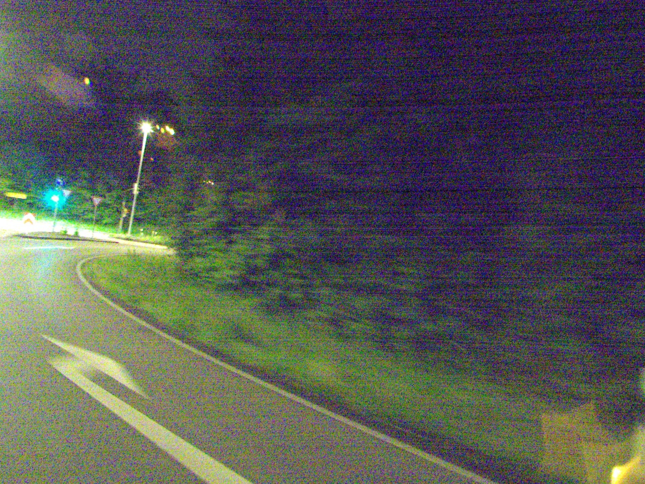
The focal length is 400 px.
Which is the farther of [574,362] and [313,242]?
[313,242]

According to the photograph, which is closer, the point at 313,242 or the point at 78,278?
the point at 313,242

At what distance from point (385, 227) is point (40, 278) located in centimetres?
872

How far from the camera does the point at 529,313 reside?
6582 mm

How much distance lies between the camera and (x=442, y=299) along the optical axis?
784 cm

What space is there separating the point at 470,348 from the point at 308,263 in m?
4.25

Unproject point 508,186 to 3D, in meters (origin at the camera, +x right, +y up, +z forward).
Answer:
(3.92, 1.11, 8.51)

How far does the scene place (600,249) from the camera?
6504 mm

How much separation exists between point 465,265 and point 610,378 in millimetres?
2652

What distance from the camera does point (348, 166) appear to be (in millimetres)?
10711

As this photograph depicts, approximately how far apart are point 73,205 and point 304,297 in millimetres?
52556

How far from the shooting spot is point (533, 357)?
6.25 metres

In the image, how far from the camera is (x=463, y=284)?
26.3ft

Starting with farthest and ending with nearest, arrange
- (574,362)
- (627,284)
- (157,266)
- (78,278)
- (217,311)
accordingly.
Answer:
(157,266) > (78,278) > (217,311) > (627,284) > (574,362)

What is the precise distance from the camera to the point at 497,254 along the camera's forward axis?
9033 mm

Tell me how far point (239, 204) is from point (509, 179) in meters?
7.50

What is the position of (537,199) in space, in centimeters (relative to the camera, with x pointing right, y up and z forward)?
(377, 72, 712)

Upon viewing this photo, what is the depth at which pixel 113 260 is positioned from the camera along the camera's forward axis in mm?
17798

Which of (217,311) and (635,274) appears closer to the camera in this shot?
(635,274)

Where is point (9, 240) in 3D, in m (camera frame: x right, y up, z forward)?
(-15.87, 0.06, 19.78)

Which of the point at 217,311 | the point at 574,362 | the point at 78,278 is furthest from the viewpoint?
the point at 78,278

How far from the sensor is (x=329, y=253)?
9469 mm

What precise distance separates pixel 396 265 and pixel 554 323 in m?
3.17
